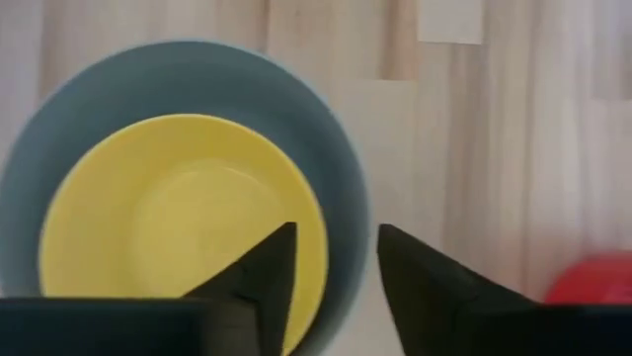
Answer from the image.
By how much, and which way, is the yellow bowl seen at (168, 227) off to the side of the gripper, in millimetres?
86 mm to the left, roughly.
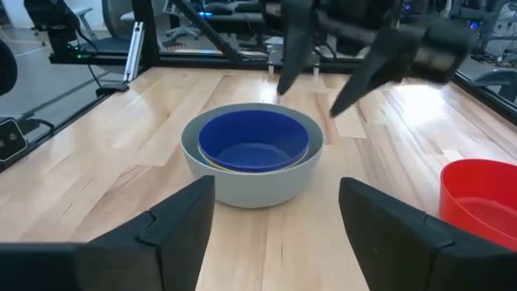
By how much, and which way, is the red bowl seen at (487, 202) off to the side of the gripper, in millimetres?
236 mm to the right, roughly.
